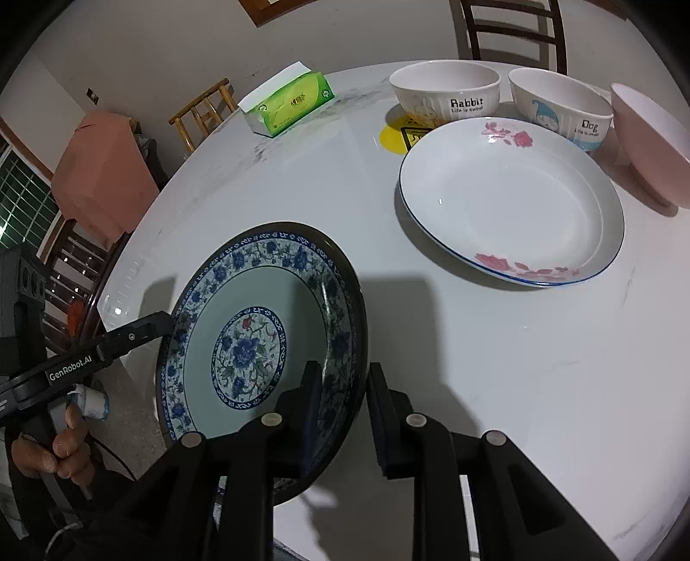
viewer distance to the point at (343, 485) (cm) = 13
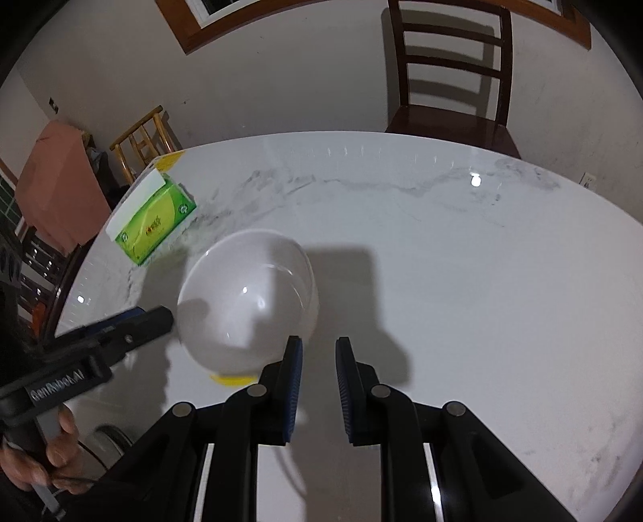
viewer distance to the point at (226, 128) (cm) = 101
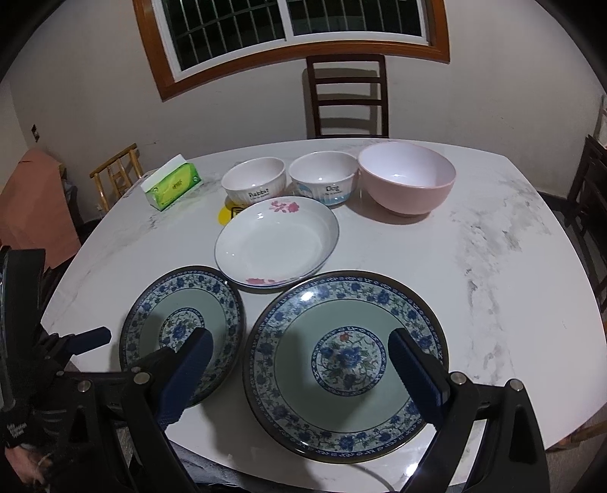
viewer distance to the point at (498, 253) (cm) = 25
